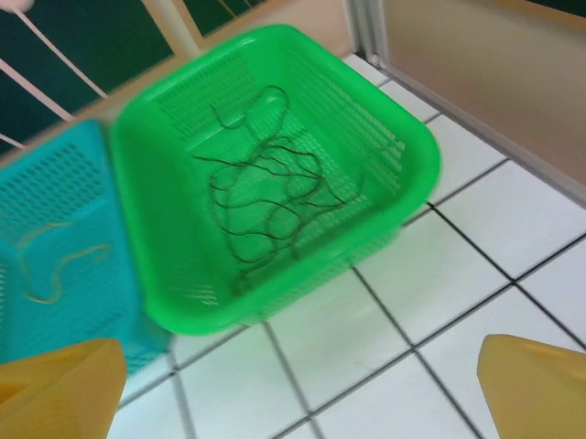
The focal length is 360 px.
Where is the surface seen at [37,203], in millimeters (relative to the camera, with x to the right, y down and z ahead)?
(-354, -27, 496)

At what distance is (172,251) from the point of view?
1.149ft

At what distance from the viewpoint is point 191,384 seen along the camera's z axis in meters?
0.335

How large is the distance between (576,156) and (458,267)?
0.526 ft

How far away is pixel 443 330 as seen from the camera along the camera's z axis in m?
0.293

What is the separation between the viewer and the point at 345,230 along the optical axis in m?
0.370

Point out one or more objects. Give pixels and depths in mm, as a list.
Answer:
- green basket [183,274]: 337 mm

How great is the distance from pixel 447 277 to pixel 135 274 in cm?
26.5

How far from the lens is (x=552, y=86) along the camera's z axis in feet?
1.108

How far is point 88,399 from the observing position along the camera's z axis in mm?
79

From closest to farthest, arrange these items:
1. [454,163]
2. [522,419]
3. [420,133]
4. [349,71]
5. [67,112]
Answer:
1. [522,419]
2. [420,133]
3. [349,71]
4. [454,163]
5. [67,112]

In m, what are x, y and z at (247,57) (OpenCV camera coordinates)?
(-0.062, -0.227, 0.491)

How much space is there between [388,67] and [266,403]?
497 mm

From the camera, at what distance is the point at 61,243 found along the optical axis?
19.86 inches

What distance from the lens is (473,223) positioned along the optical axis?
0.336m

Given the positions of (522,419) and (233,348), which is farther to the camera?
(233,348)

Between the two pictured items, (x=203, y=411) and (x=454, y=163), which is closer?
(x=203, y=411)

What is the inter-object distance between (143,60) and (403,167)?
14.39 inches
